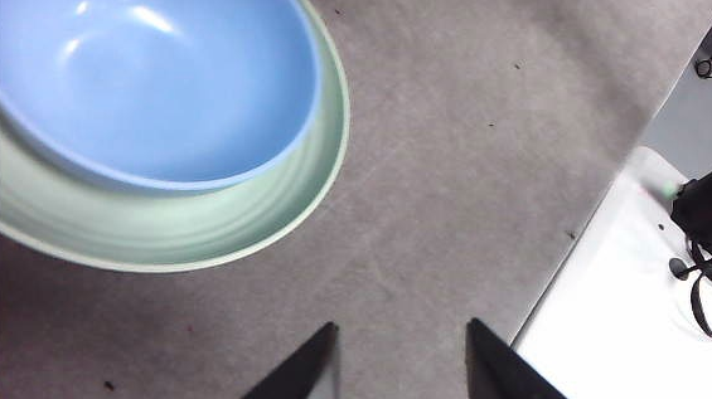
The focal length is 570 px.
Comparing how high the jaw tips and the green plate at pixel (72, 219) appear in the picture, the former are lower.
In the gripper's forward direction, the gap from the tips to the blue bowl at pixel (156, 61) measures 0.20 m.
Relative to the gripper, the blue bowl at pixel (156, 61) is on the left.
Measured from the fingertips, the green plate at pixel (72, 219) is 0.19 m away.
